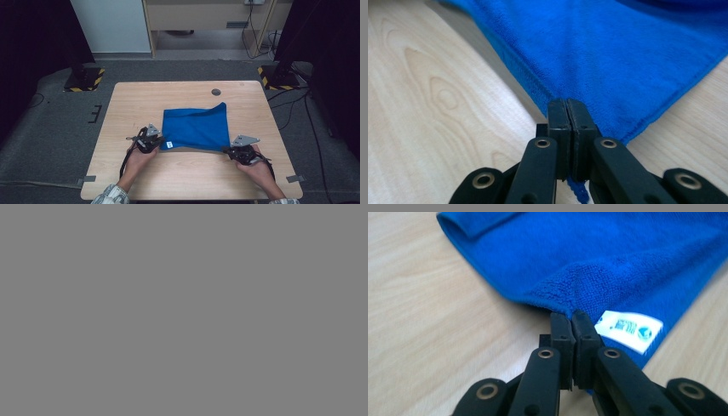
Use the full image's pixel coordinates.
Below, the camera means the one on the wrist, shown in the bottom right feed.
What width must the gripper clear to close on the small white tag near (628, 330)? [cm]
That'd be about 3 centimetres.
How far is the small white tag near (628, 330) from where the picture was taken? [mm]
I'd say 111 millimetres.
